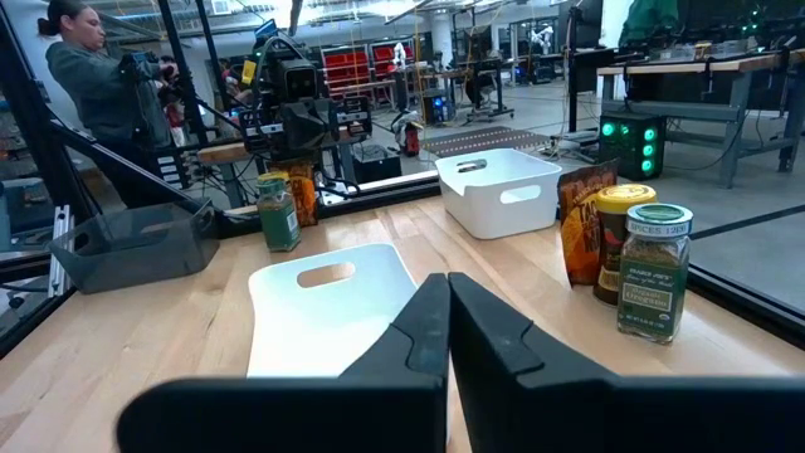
<question>What is the depth value of the packet at (588, 180)?
Options: 67.7 cm | 40.4 cm</question>
<answer>40.4 cm</answer>
<question>What is the true length of the spice jar at (655, 256), not its size in pixels?
Options: 3.0 cm | 11.2 cm | 1.5 cm | 5.8 cm</question>
<answer>11.2 cm</answer>
<question>How far is the spice jar at (655, 256) from me, looking through this camera?
Options: 92.8 cm | 31.3 cm | 53.9 cm | 18.2 cm</question>
<answer>31.3 cm</answer>
